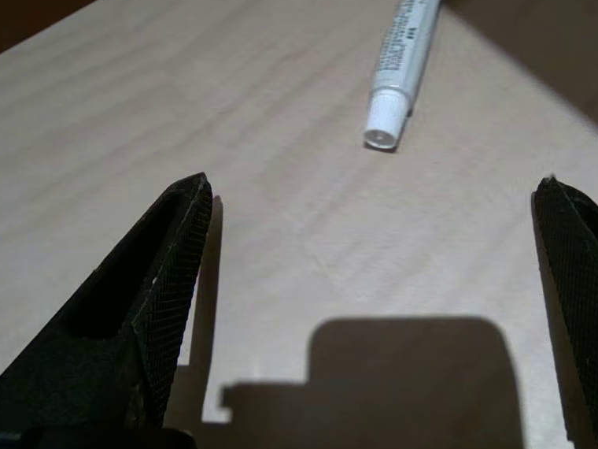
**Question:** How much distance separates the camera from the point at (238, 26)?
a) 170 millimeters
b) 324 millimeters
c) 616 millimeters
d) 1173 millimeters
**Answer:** a

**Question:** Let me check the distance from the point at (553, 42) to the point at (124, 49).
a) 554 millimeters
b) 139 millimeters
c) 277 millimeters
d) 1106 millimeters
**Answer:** b

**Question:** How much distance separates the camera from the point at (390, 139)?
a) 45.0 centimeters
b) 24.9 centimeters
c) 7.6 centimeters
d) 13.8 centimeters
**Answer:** d

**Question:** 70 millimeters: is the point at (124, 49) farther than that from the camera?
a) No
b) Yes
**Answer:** b

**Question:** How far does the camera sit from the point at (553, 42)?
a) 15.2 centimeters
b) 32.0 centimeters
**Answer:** a

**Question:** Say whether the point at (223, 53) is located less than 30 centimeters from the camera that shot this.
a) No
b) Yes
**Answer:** b

